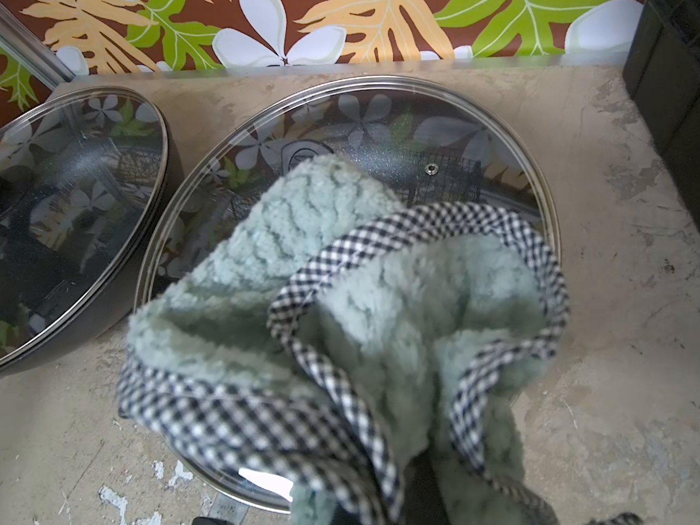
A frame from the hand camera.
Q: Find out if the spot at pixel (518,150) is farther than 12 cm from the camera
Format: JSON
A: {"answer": true}
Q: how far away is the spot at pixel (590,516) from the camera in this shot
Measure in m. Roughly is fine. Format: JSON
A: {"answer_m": 0.22}
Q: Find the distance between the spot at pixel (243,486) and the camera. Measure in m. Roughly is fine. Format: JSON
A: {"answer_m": 0.22}
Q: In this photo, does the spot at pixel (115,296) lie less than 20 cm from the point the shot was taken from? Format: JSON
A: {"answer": false}
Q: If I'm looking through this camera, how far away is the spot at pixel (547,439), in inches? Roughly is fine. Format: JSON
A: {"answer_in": 10}
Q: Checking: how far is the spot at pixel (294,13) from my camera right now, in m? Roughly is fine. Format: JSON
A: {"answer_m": 0.47}
